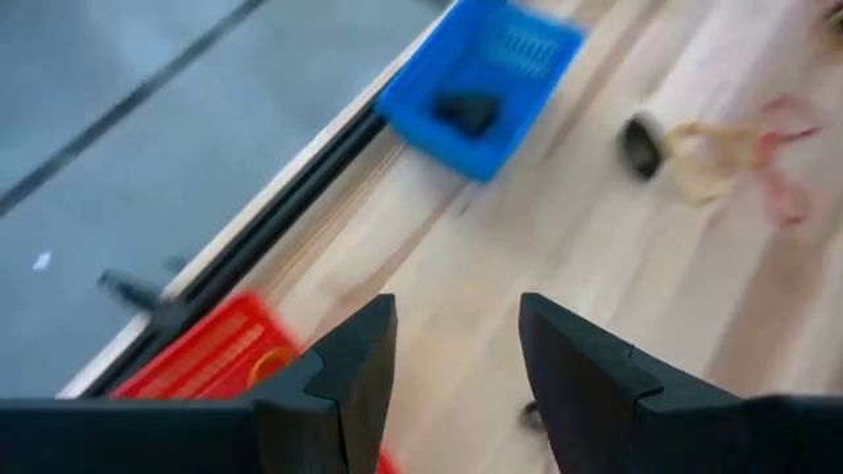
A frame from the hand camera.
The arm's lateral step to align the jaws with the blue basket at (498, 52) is 0.059 m right.
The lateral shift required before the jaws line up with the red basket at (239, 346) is 0.144 m left.
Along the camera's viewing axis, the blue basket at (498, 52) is 0.404 m out.
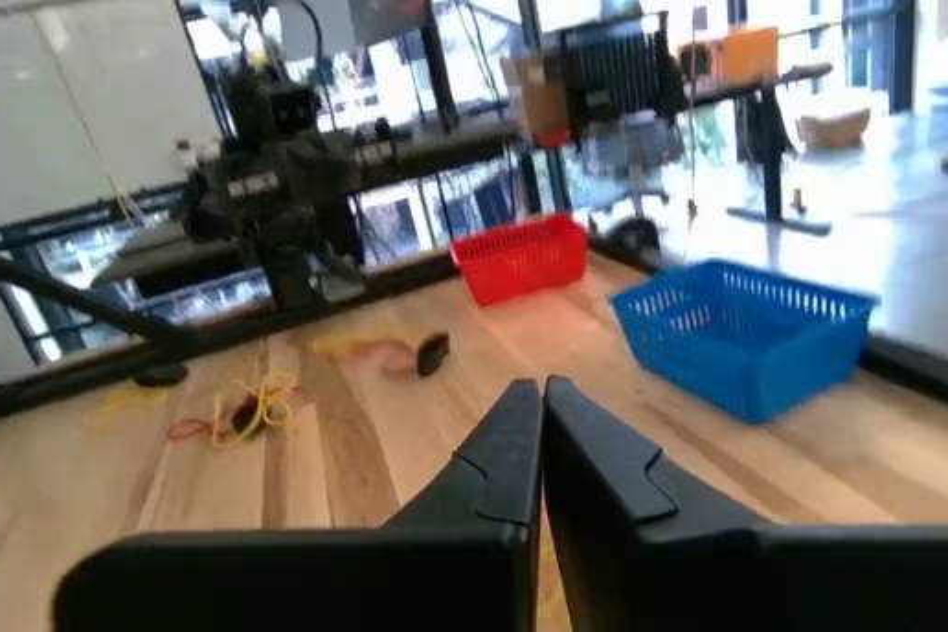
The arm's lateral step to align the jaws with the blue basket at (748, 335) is 0.194 m right.
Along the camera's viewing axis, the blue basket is 0.471 m out.
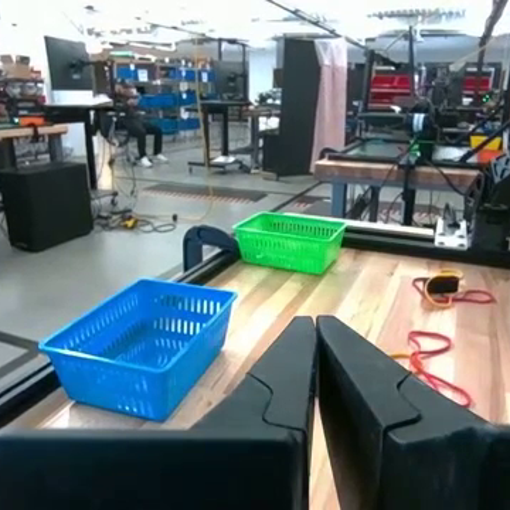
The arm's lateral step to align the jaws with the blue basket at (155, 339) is 0.136 m left.
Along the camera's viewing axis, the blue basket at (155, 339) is 0.472 m out.
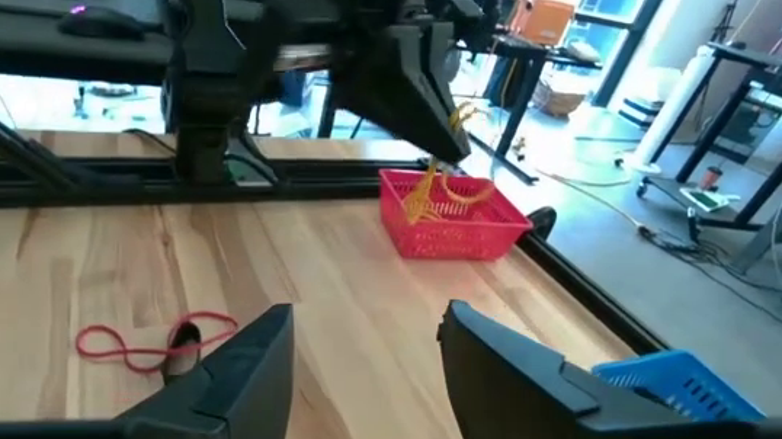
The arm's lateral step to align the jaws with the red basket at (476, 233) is 0.148 m right.
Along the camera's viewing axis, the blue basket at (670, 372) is 0.380 m out.
